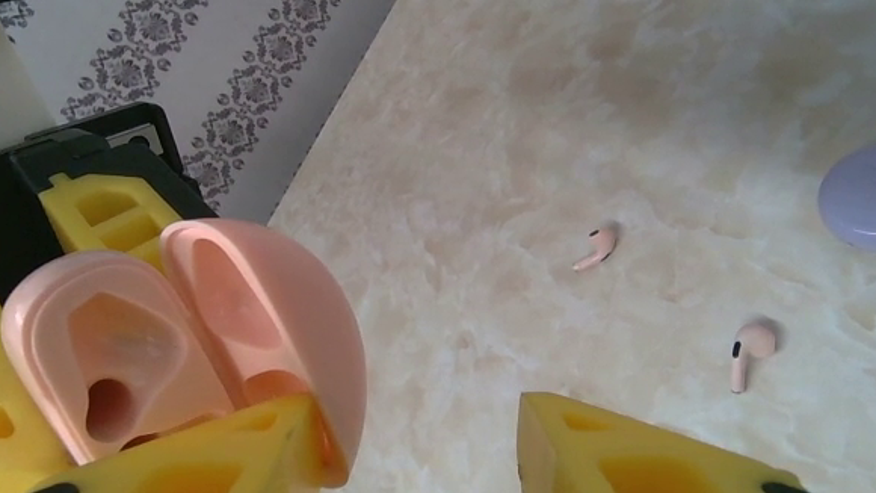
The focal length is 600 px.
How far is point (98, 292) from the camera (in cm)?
8.1
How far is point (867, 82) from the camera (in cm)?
29.6
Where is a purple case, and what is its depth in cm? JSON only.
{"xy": [864, 195], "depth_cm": 25.7}
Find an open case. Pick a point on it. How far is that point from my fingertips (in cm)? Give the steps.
Where the fingertips would meet: pixel (422, 421), depth ≈ 9.3 cm
Open case: pixel (117, 359), depth ≈ 8.2 cm
Forward = object depth - fingertip depth = 8.2 - 9.3 = -1.1 cm
Right of the fingertips ≈ -4.3 cm
Down from the fingertips ≈ -1.3 cm
Total distance = √(forward² + right² + down²) = √((-1.1)² + (-4.3)² + (-1.3)²) = 4.6 cm
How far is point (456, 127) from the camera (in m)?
0.523
